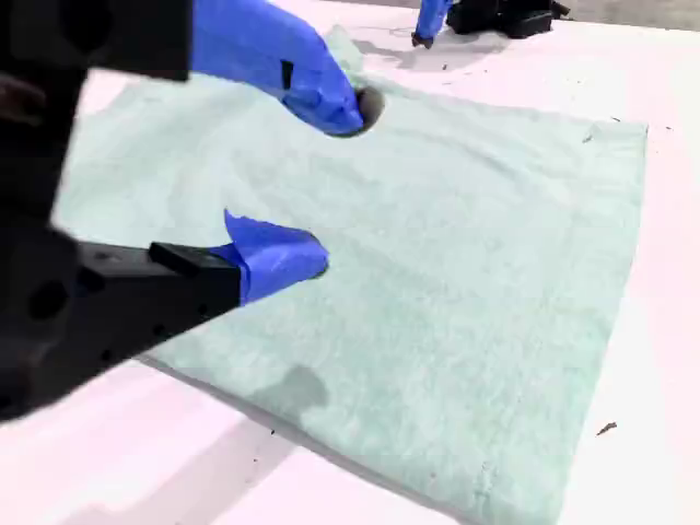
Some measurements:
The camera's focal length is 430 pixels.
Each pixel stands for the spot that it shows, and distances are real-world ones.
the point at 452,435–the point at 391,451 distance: 3 centimeters
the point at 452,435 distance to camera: 18 centimeters
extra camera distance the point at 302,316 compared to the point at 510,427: 4 centimeters
